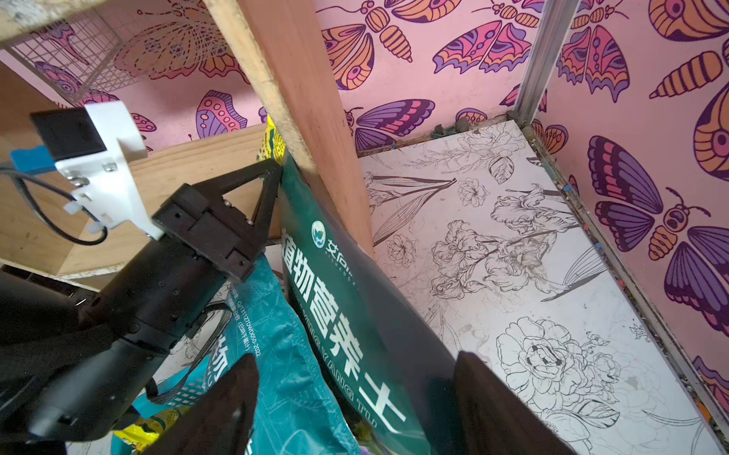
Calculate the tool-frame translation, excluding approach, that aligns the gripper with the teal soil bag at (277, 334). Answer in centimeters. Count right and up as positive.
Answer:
(-6.9, -8.5)
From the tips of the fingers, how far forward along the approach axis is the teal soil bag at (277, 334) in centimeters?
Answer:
8.9
